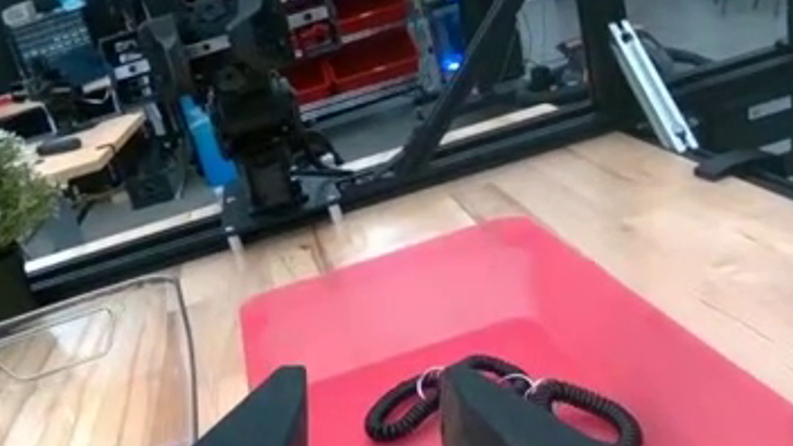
Q: In which lateral direction, left or right, does the black spring keychain seen at [568, 393] sit relative to the gripper? Answer in a sentence.
A: To grasp the black spring keychain seen at [568, 393], the jaws have to slide right.
Q: How far in front of the tool tip does the black spring keychain seen at [568, 393] sit along the tool axis, ignoring sideways offset? Answer in a sentence.
A: The along-axis distance from the fingertips to the black spring keychain seen at [568, 393] works out to 23.8 cm.
